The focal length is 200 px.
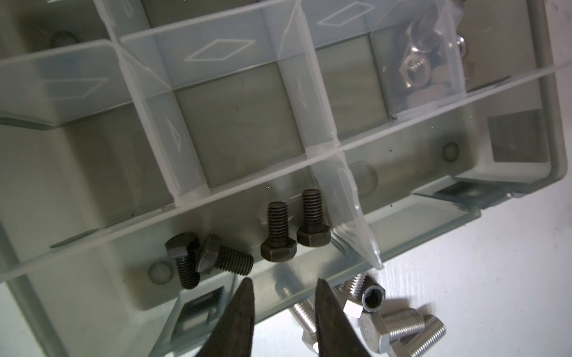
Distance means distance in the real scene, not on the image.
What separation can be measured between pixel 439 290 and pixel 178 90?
0.845ft

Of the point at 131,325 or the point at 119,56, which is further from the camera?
the point at 131,325

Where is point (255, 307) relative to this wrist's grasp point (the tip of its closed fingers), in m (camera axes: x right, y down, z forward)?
(-0.016, 0.013, 0.009)

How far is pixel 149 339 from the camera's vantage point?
107 mm

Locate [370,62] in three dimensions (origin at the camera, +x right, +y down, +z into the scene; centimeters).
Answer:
(6.4, -8.1, 14.9)

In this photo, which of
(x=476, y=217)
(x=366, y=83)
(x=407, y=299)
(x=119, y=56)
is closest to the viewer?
(x=119, y=56)

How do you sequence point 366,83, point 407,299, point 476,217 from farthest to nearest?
1. point 407,299
2. point 366,83
3. point 476,217

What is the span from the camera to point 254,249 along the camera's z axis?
14.5 cm

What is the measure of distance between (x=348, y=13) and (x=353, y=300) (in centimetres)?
16.9

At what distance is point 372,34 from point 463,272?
206mm

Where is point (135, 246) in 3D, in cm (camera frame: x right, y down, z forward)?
(-9.9, 4.2, 13.1)

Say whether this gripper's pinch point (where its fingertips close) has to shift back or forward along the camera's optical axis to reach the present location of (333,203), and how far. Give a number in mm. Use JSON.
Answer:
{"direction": "forward", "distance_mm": 32}

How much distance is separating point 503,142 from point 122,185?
27.2cm

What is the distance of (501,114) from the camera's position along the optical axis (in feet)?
0.48

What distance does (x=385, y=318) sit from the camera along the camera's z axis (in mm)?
159

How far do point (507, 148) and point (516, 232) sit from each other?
0.308 feet

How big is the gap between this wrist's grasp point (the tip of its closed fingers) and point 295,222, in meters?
0.06

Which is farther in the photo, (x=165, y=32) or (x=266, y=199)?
(x=266, y=199)

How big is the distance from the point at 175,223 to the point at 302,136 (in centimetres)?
10.3

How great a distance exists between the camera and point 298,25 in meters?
0.09

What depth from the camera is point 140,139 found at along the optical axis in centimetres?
12.7

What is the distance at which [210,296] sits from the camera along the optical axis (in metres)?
0.12

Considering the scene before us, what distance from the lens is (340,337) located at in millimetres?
63

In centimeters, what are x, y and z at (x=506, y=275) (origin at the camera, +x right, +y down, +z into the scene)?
(21.1, 8.7, 18.9)

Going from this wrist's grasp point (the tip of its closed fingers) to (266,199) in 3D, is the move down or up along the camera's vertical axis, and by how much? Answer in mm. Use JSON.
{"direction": "up", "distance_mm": 36}

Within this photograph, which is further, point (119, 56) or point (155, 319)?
point (155, 319)

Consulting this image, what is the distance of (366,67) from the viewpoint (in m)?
0.15
